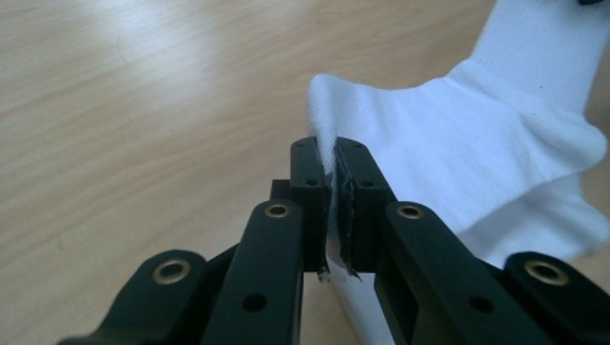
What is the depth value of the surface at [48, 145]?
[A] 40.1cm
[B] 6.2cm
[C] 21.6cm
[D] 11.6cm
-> [C]
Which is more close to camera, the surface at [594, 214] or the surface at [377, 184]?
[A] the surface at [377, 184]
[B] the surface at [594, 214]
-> [A]
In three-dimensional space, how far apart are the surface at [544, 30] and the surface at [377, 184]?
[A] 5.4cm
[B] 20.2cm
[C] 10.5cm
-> [B]
